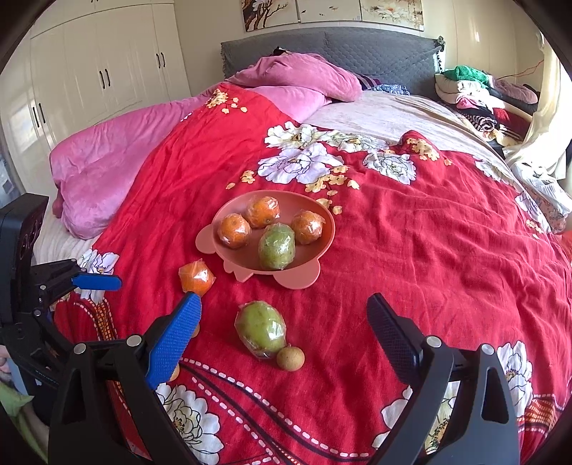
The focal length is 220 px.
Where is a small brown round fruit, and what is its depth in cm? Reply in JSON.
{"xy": [290, 359], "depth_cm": 15.7}
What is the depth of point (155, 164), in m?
0.374
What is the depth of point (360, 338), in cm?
16.3
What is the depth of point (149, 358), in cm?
6.1
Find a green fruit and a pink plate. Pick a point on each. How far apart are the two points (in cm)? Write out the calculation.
Green fruit: at (277, 249), depth ~ 21.9 cm
Pink plate: at (241, 262), depth ~ 24.9 cm
Offset across the image ~ 4.5 cm
Depth offset = 24.9 - 21.9 = 3.0 cm
Total distance = sqrt(offset across the image**2 + depth offset**2) = sqrt(4.5**2 + 3.0**2) = 5.4 cm
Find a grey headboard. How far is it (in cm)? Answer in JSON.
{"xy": [358, 55], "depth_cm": 132.0}
